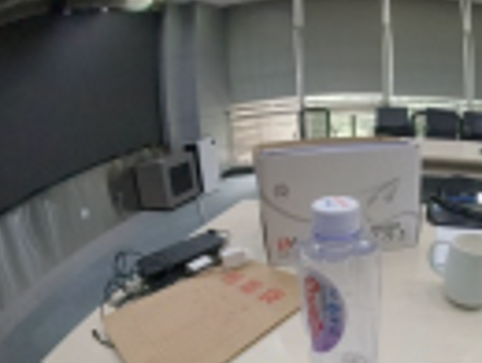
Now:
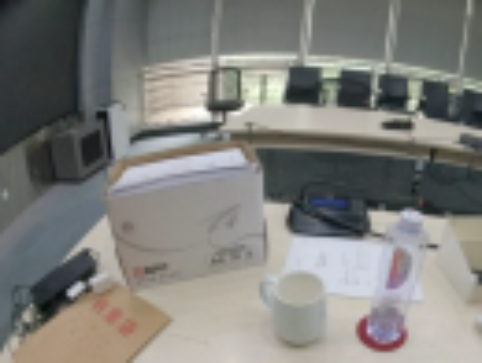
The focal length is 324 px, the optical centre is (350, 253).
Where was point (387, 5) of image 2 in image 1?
[460, 41]
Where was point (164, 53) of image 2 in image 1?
[250, 92]
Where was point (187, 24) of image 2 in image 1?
[269, 64]
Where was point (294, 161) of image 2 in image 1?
hidden
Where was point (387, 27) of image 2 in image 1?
[464, 64]
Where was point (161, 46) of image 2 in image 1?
[245, 86]
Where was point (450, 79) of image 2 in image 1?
out of view
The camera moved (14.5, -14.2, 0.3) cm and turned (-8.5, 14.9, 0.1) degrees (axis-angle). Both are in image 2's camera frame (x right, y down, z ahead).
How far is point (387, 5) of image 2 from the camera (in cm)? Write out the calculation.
In image 1: (460, 41)
Lens distortion: too large to triangulate
Depth ~ 403.6 cm
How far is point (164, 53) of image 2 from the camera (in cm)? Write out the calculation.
In image 1: (250, 92)
Lens distortion: too large to triangulate
Depth ~ 367.1 cm
